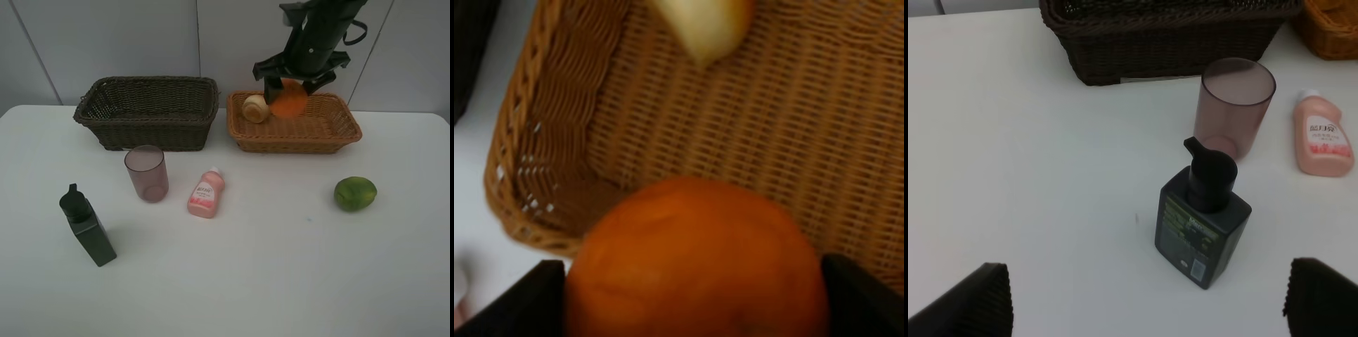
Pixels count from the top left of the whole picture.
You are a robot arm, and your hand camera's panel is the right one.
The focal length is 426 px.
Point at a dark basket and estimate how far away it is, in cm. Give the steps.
Location: (1168, 42)
Endpoints: (1060, 43), (1270, 43)
Apparent span = 1270 - 1060 = 210 px
Actual span ≈ 26.1 cm
Depth = focal length × actual span / apparent span = 426 × 26.1 / 210 = 52.9 cm
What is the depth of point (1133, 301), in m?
0.39
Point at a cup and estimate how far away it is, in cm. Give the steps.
Location: (1235, 106)
Endpoints: (1200, 92), (1262, 118)
Apparent span = √((1262 - 1200)² + (118 - 92)²) = 67 px
Actual span ≈ 6.8 cm
Depth = focal length × actual span / apparent span = 426 × 6.8 / 67 = 43.2 cm
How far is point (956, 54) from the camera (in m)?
0.60
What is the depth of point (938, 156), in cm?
49.1
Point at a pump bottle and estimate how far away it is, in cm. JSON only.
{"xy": [1200, 225], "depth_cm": 32.2}
